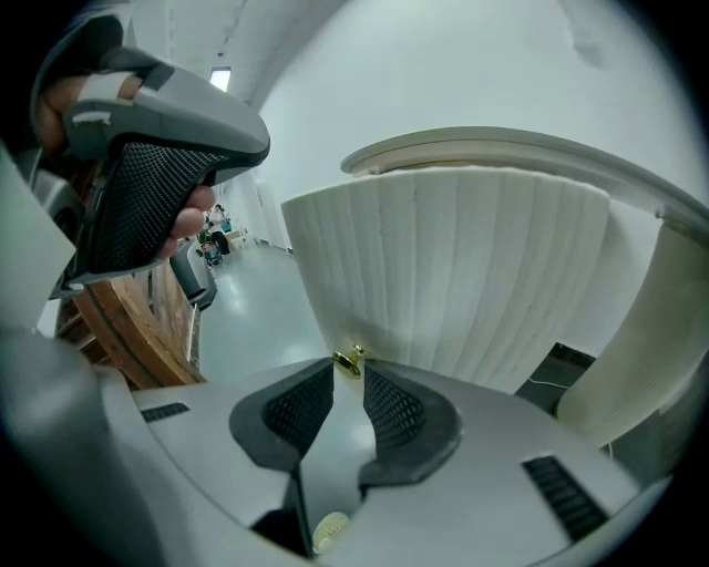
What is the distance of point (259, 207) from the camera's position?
9.470 ft

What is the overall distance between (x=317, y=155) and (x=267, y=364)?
1.53 meters

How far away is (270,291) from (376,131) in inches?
59.90

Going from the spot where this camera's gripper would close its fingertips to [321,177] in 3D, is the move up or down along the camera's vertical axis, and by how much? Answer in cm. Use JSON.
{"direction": "up", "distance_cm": 89.9}

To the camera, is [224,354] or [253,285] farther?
[253,285]

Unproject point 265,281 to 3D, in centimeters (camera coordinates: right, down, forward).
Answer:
(-98.1, 2.4, 173.8)

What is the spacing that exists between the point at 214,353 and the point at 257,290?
82.8 centimetres

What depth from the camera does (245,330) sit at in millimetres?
1038

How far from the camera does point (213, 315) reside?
4.061 ft

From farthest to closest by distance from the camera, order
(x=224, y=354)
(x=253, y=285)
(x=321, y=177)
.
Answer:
(x=253, y=285), (x=321, y=177), (x=224, y=354)

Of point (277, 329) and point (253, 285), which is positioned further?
point (253, 285)

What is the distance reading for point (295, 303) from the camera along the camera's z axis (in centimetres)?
127.6

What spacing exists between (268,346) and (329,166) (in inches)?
52.07

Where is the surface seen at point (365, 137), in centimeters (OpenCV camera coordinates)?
(6.9, -83.5, 80.8)

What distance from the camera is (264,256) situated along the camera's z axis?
2753 mm

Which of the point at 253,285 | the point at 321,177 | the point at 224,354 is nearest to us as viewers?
the point at 224,354

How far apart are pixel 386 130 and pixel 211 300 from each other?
79.93 inches

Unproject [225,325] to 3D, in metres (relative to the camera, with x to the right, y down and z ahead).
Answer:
(-1.001, 0.356, 1.099)

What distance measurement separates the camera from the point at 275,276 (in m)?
1.85

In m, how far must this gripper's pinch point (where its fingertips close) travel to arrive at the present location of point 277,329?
1.08

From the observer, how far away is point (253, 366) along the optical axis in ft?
2.52

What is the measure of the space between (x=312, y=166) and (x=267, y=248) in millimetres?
2526

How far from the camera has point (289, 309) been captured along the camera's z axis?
122.4cm

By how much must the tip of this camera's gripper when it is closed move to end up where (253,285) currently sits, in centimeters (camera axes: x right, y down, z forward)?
(-111.6, 0.8, 160.4)

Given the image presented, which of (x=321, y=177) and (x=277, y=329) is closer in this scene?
(x=277, y=329)

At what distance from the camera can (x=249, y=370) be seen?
0.74 meters
